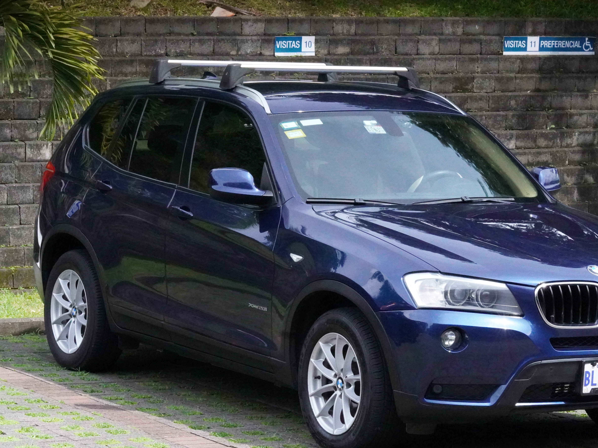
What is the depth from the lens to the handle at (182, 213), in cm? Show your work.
Edge pixels: (170, 211), (192, 214)
Real span across the line of sight ~ 11.4 cm
Span in pixels = sqrt((192 - 170)**2 + (214 - 211)**2) = 22 px
Focal length ~ 2300 px
Depth = focal length * real span / span in pixels = 2300 * 11.4 / 22 = 1191.8 cm
